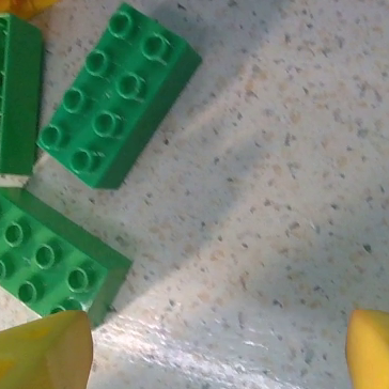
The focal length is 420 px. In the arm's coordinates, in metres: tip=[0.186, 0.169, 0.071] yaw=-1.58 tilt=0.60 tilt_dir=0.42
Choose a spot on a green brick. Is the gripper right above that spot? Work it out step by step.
Green brick: at (45, 259)
Going straight down, the gripper lands at: (265, 285)
Gap right in the picture ≈ -0.079 m
Gap up in the picture ≈ 0.009 m
Picture right, in the arm's axes = (cos(yaw), sin(yaw)) = (cos(-1.58), sin(-1.58)) = (-0.009, -1.000)
Picture up, in the arm's axes = (-sin(yaw), cos(yaw)) = (1.000, -0.009)
Move = gap right × picture right + gap up × picture up = -0.079 × (-0.009, -1.000) + 0.009 × (1.000, -0.009) = (0.010, 0.079) m
New position = tip + move = (0.186, 0.169) + (0.010, 0.079) = (0.196, 0.248) m
Length of the move = √(0.010² + 0.079²) = 0.080 m
Lined up (within 0.02 m)? 0.080 ≥ 0.02, so no
